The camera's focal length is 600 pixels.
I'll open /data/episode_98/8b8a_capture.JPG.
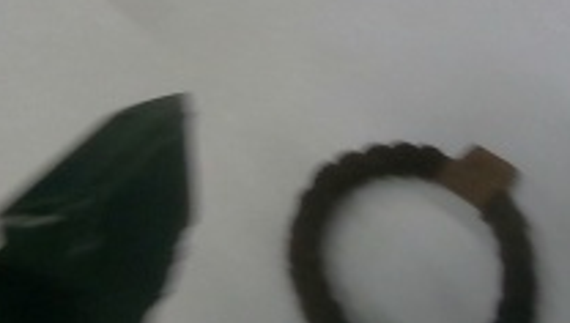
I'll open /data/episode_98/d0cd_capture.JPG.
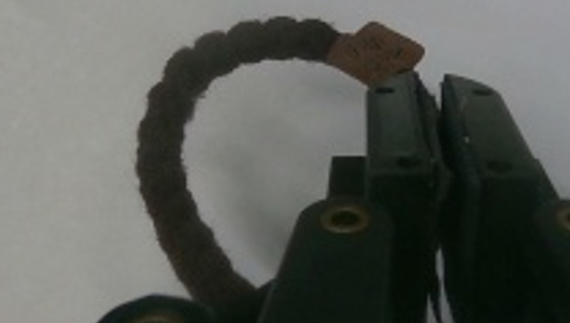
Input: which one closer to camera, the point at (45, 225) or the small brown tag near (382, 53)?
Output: the small brown tag near (382, 53)
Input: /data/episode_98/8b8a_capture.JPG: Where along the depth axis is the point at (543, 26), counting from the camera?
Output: 6.8 inches
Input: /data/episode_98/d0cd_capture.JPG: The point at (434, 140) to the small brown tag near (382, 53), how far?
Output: 1.1 inches
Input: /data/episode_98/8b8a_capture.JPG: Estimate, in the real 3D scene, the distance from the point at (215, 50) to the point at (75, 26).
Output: 2.4 inches
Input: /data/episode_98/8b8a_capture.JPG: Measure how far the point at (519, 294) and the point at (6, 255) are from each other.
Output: 4.2 inches
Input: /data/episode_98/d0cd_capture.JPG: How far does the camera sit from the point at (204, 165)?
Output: 6.5 inches
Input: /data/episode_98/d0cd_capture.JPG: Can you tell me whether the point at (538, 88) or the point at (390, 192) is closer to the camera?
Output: the point at (390, 192)
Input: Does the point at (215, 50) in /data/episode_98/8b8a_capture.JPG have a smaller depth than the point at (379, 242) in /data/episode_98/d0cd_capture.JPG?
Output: nope
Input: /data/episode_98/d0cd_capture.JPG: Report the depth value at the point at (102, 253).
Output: 6.3 inches
